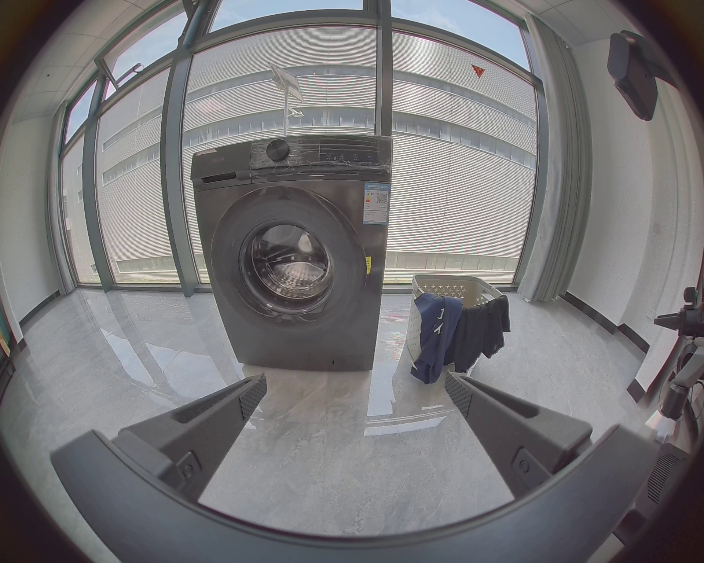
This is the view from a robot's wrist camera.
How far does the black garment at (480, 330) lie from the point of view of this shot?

63.7 cm

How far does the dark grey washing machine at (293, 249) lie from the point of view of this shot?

54.6 cm

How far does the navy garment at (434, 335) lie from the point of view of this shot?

62.7 cm

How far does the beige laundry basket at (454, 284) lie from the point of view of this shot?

87.4 cm

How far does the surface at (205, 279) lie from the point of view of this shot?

137.5 cm

